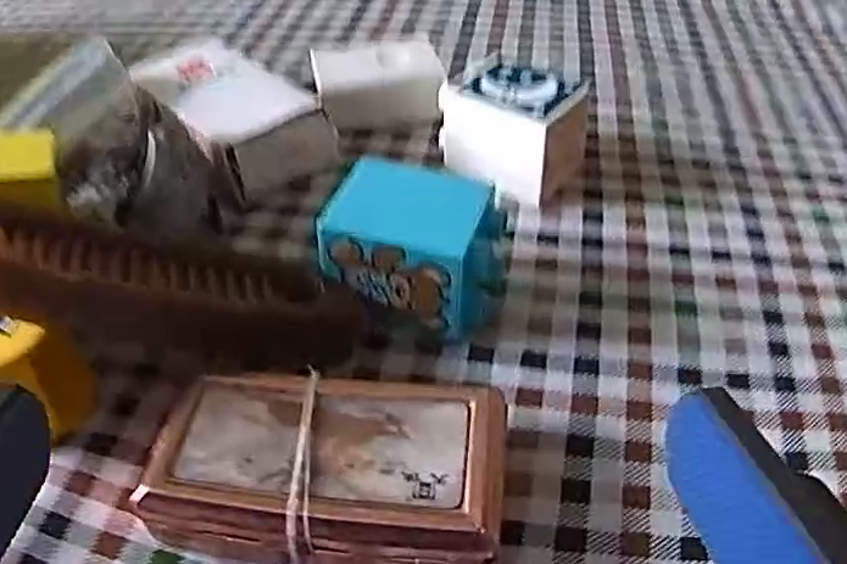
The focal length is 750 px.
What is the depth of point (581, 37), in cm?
33.2
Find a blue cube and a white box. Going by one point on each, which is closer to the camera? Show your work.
Blue cube: pixel (411, 236), depth ~ 17.9 cm
White box: pixel (371, 82), depth ~ 26.8 cm
Depths: 17.9 < 26.8
Answer: blue cube
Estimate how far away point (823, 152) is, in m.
0.25
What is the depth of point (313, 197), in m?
0.24
